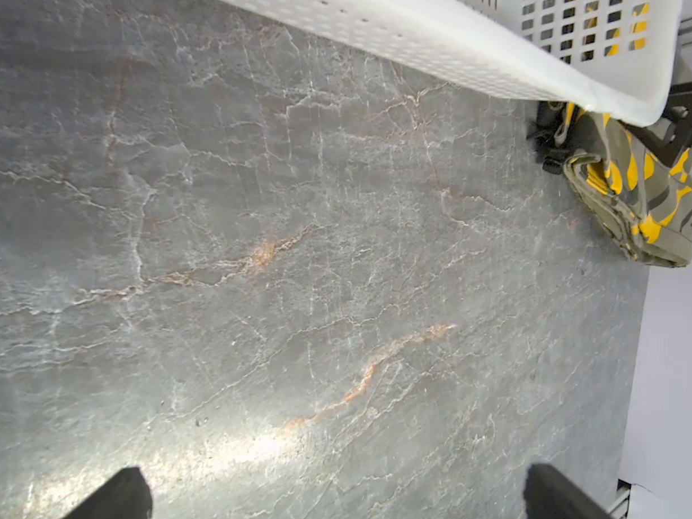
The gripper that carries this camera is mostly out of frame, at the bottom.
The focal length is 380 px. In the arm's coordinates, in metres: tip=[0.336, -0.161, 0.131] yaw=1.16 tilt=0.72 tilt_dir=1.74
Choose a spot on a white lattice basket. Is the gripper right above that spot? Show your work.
White lattice basket: at (366, 5)
Where the gripper would land: (181, 365)
Error right in the picture ≈ 0.027 m
Error up in the picture ≈ 0.122 m
Picture right, in the arm's axes = (cos(yaw), sin(yaw)) = (cos(1.16), sin(1.16)) = (0.399, 0.917)
Picture up, in the arm's axes = (-sin(yaw), cos(yaw)) = (-0.917, 0.399)
Move = error right × picture right + error up × picture up = 0.027 × (0.399, 0.917) + 0.122 × (-0.917, 0.399) = (-0.101, 0.073) m
Target = tip + move = (0.336, -0.161) + (-0.101, 0.073) = (0.235, -0.088) m
Distance to move = √((-0.101)² + 0.073²) = 0.125 m
Lined up (within 0.02 m)? 0.125 ≥ 0.02, so no
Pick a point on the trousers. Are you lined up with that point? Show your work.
Trousers: at (629, 199)
Where the gripper would land: (181, 365)
Error right in the picture ≈ 0.429 m
Error up in the picture ≈ 0.094 m
Picture right, in the arm's axes = (cos(yaw), sin(yaw)) = (cos(1.16), sin(1.16)) = (0.399, 0.917)
Picture up, in the arm's axes = (-sin(yaw), cos(yaw)) = (-0.917, 0.399)
Move = error right × picture right + error up × picture up = 0.429 × (0.399, 0.917) + 0.094 × (-0.917, 0.399) = (0.085, 0.431) m
Target = tip + move = (0.336, -0.161) + (0.085, 0.431) = (0.421, 0.270) m
Distance to move = √(0.085² + 0.431²) = 0.439 m
Lined up (within 0.02 m)? 0.439 ≥ 0.02, so no
